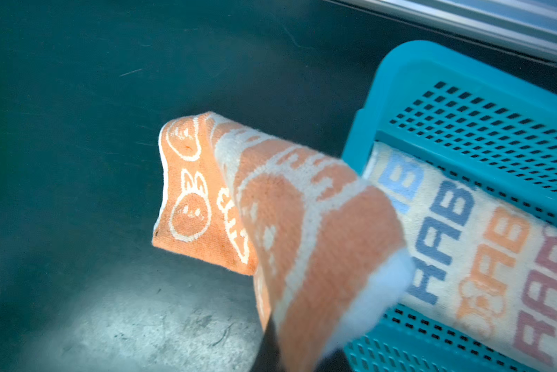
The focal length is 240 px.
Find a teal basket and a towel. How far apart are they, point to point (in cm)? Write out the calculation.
Teal basket: at (504, 136), depth ≈ 21.2 cm
Towel: at (509, 280), depth ≈ 23.8 cm
Offset across the image ≈ 13.8 cm
Depth offset = 23.8 - 21.2 = 2.6 cm
Distance = √(offset across the image² + depth offset²) = √(13.8² + 2.6²) = 14.0 cm
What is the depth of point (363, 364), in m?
0.20
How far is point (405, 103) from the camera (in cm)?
21.4
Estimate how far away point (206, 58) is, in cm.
26.0
